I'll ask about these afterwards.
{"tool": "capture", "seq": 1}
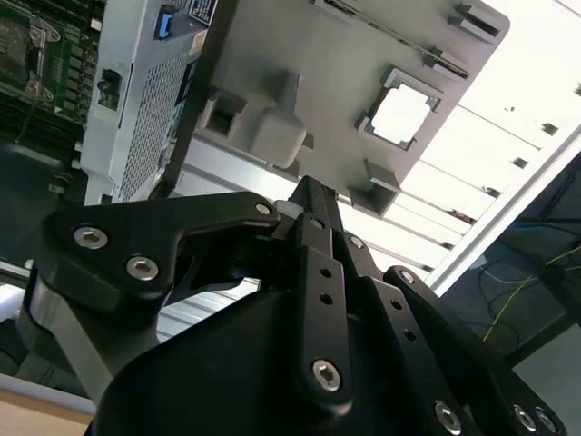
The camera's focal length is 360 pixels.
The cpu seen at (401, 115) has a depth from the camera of 0.326 m.
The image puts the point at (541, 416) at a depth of 0.082 m.
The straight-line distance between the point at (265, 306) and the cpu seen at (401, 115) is 0.289 m.
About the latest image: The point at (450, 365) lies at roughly 0.096 m from the camera.
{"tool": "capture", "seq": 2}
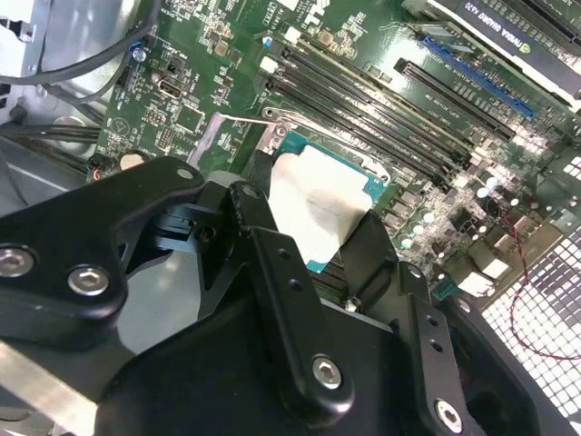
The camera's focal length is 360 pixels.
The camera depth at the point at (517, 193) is 0.265 m.
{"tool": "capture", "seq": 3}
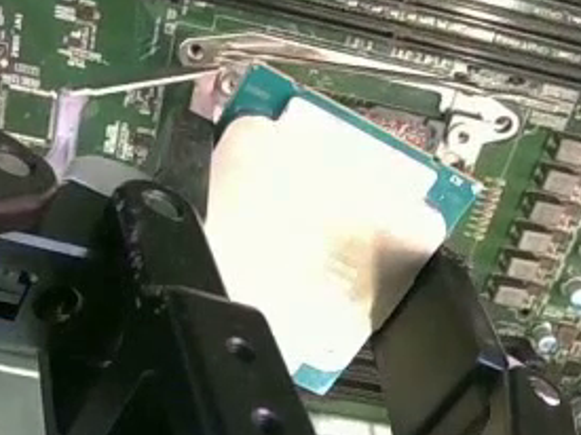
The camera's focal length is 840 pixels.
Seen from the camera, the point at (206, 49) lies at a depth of 0.243 m.
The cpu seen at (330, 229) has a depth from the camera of 0.143 m.
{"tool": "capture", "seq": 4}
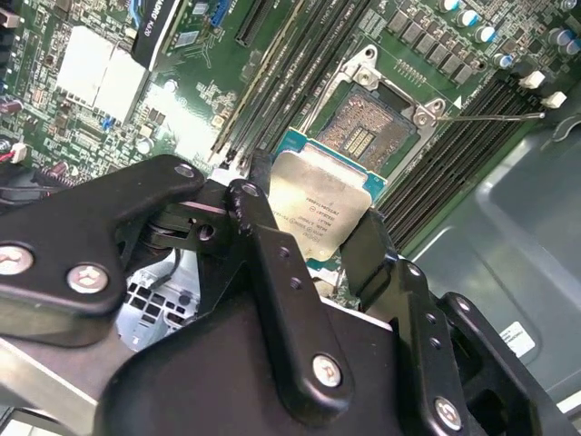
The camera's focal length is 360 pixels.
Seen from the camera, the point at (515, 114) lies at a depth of 0.232 m.
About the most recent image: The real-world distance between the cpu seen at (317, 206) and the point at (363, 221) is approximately 0.021 m.
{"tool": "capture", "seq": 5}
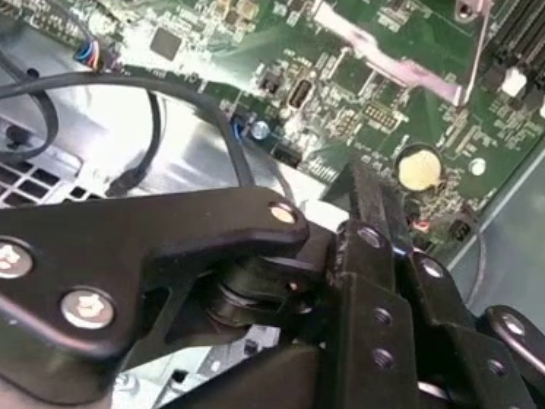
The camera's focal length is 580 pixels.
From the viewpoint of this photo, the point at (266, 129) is 0.265 m away.
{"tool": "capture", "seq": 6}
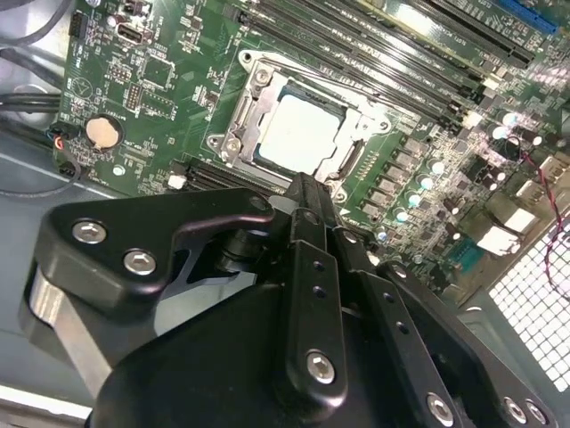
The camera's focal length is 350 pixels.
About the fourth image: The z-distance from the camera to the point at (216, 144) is 0.246 m.
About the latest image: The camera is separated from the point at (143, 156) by 0.238 m.
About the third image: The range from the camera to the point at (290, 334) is 0.151 m.
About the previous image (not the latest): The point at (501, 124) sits 0.256 m from the camera.
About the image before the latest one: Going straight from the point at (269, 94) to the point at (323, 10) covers 0.070 m.
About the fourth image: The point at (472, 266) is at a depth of 0.229 m.
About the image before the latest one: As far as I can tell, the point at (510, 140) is 0.259 m from the camera.
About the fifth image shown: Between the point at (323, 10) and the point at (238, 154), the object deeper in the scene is the point at (238, 154).
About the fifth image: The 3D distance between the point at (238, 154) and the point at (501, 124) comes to 0.120 m.
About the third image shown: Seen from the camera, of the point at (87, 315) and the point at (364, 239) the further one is the point at (364, 239).
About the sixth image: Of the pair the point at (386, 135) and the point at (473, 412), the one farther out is the point at (386, 135).
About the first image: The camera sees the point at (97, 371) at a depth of 0.063 m.
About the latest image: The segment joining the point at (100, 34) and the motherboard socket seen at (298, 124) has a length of 0.126 m.
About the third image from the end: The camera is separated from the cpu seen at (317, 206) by 0.142 m.
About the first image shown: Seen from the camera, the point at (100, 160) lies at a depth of 0.199 m.
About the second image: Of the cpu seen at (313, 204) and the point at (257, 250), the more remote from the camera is the cpu seen at (313, 204).
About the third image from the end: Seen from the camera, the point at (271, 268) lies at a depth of 0.079 m.
